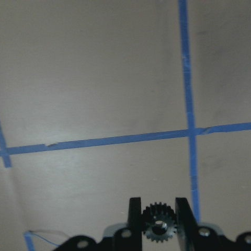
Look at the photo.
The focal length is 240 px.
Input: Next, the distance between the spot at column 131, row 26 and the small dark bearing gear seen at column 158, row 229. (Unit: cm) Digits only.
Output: 22.6
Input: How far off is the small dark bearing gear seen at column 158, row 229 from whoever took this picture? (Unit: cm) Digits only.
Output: 13.3
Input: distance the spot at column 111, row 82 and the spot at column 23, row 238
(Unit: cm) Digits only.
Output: 26.1
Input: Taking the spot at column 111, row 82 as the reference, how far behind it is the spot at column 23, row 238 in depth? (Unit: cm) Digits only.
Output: 6.4
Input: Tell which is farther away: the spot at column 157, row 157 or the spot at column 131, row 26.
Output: spot at column 157, row 157
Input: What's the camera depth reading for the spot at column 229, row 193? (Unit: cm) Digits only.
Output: 33.5
